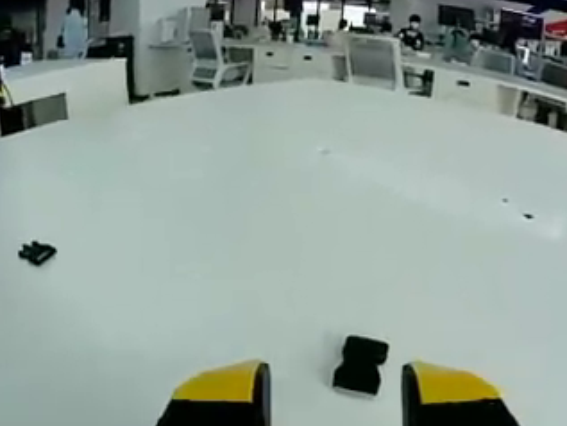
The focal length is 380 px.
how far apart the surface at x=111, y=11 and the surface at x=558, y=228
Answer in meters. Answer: 5.562 meters
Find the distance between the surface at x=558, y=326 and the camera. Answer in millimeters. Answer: 170 millimeters
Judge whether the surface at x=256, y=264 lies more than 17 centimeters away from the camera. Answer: yes
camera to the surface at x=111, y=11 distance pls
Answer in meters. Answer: 4.295 meters
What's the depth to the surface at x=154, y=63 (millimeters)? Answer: 4326 millimeters
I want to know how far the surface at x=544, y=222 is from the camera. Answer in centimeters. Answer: 29.0 centimeters
